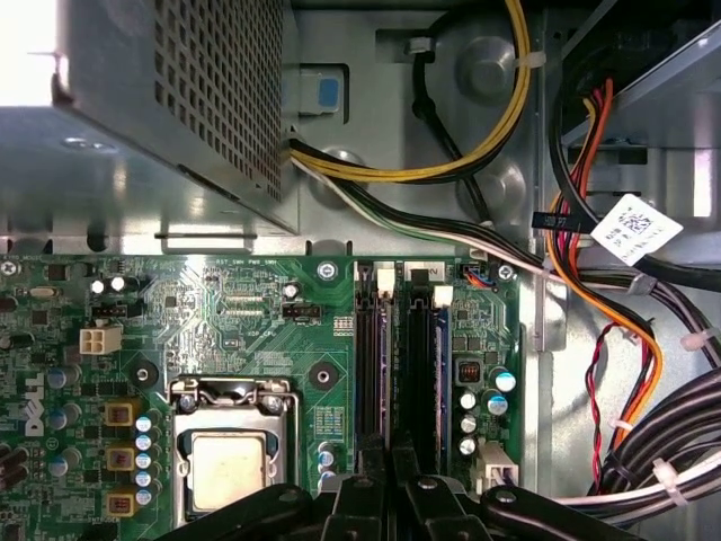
**ok so the surface at x=356, y=499 and the surface at x=631, y=118, which one is further away from the camera in this shot
(A) the surface at x=631, y=118
(B) the surface at x=356, y=499**
(A)

**What is the distance between the camera and the surface at x=606, y=285?
(A) 16.3 cm
(B) 24.5 cm**
(A)

**I'd like the distance from the camera to the surface at x=401, y=232.
(A) 28.2 cm
(B) 18.2 cm**
(B)

